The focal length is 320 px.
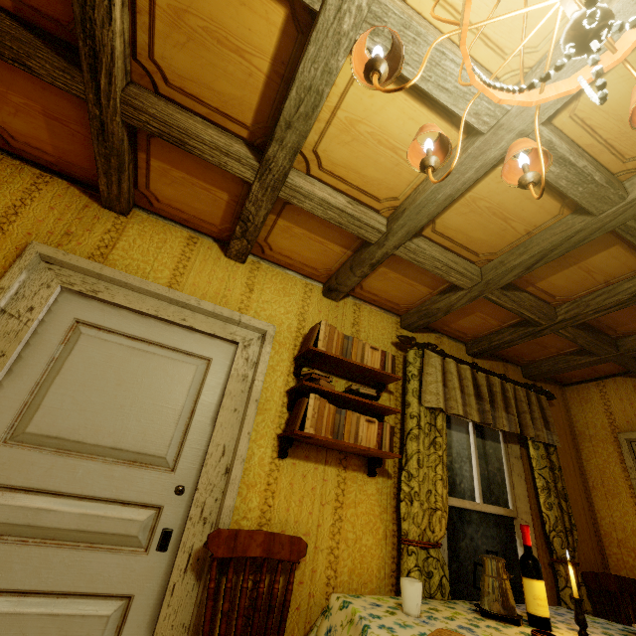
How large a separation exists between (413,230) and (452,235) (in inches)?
13.2

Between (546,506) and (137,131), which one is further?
(546,506)

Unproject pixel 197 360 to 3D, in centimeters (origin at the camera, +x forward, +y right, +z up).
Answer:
(211, -80, -28)

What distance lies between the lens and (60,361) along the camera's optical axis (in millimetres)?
1770

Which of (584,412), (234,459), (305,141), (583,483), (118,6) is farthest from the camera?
(584,412)

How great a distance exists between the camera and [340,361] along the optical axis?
2.24 m

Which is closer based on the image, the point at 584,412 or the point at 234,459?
the point at 234,459

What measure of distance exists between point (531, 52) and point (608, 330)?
2550mm

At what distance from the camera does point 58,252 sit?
6.15 ft

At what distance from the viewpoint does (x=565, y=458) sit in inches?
131

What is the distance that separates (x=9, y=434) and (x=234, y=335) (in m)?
1.23

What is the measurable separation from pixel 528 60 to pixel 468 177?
470 mm

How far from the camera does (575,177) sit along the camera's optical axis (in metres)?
1.54

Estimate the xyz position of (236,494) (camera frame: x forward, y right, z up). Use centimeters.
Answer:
(180, -46, -100)

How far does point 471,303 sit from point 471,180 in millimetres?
1350

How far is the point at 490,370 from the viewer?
334 centimetres

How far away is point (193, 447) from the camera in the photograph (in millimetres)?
1885

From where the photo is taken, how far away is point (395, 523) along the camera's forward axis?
7.24ft

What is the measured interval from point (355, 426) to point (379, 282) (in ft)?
3.87

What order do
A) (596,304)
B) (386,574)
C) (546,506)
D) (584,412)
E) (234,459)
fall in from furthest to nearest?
(584,412) → (546,506) → (596,304) → (386,574) → (234,459)

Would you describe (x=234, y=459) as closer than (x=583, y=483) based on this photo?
Yes

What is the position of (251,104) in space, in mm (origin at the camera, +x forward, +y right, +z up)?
(1569, -326, 1052)

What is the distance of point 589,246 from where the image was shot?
2.03 metres
